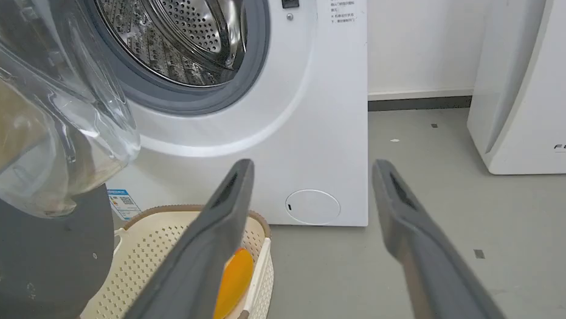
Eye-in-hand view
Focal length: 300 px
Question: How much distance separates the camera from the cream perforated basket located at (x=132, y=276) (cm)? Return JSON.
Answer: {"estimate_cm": 59.4}

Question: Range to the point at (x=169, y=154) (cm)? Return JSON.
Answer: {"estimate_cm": 58.9}

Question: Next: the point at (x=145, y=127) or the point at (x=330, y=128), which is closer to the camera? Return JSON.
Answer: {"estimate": "point at (x=330, y=128)"}

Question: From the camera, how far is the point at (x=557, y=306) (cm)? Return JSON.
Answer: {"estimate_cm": 46.2}

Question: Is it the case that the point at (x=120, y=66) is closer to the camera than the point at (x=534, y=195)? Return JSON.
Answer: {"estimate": true}

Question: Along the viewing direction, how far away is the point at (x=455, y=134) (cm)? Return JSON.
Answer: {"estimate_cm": 84.6}

